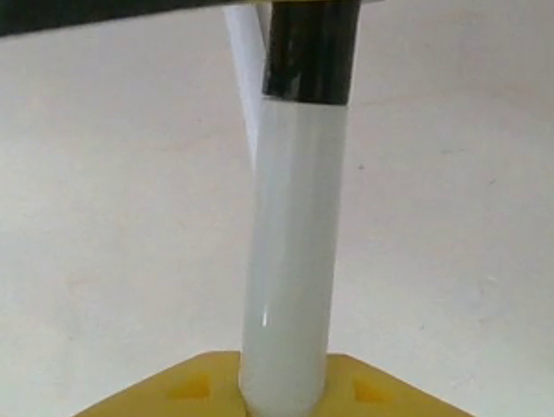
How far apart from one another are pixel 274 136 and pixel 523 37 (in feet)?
0.388

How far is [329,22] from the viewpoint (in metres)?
0.072

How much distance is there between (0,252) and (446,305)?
0.161 meters

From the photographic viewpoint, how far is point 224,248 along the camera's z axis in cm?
21.5

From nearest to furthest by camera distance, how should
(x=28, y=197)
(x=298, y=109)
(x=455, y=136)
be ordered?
(x=298, y=109) → (x=455, y=136) → (x=28, y=197)

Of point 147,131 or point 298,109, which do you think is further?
point 147,131

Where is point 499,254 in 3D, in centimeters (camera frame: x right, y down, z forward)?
(5.4, 1.1, 17.8)

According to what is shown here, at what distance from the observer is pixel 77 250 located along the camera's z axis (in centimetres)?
24.3

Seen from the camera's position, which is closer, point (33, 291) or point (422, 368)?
point (422, 368)

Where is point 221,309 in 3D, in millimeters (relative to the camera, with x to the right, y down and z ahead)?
(-17, 29, 217)

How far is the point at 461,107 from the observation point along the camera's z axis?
0.590 feet

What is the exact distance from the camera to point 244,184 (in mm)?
211

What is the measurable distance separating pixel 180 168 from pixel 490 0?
4.03 inches

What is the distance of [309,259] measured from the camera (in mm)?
77

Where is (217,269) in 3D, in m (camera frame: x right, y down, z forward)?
(-0.018, 0.018, 0.217)

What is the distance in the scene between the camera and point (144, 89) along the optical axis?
22.6 cm

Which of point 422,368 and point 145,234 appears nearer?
point 422,368

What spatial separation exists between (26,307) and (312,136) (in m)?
0.208

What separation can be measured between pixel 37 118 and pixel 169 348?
9.2 centimetres

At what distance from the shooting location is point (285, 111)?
0.243ft

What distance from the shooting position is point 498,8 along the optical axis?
0.174 metres

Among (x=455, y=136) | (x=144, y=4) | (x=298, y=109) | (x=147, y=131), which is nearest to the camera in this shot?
(x=144, y=4)
